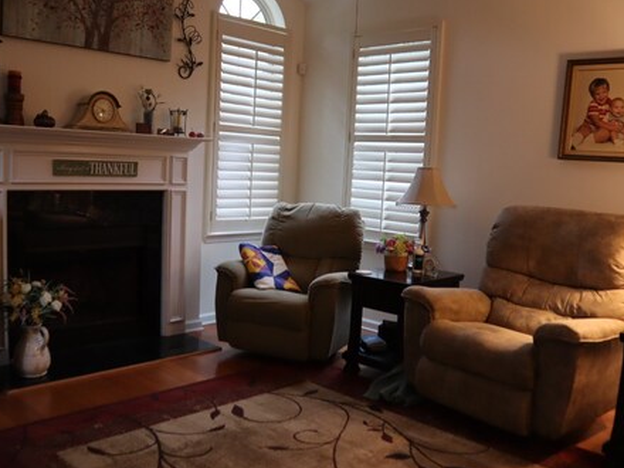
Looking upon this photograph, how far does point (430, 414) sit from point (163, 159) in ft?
7.57

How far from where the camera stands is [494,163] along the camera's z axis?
4.29 m

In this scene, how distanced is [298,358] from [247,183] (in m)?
1.64

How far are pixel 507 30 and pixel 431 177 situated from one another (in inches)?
43.0

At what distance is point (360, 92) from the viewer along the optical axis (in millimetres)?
4929

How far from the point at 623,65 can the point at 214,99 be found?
265cm

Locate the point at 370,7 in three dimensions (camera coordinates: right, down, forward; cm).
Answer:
(44, -171, 488)

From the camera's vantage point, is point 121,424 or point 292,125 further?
point 292,125

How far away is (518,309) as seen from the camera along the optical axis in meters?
3.64

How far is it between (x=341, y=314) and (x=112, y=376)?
4.68ft

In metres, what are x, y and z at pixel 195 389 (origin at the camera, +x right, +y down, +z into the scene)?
(-0.65, 0.86, 3.54)

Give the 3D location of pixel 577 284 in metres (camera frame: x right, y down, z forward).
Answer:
(1.41, 0.27, 3.53)

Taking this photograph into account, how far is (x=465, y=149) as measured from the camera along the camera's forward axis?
4413mm

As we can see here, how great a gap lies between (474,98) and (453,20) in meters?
0.57

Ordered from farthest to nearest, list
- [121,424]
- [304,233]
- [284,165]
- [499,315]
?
[284,165]
[304,233]
[499,315]
[121,424]

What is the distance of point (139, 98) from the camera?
4156 mm

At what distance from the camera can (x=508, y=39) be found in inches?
165

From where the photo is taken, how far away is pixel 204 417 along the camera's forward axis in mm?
3156

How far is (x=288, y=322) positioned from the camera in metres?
3.93

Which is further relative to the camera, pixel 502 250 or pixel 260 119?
pixel 260 119

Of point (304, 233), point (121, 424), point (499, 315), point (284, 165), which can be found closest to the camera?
point (121, 424)

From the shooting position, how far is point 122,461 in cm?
265

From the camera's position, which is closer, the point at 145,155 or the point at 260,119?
the point at 145,155
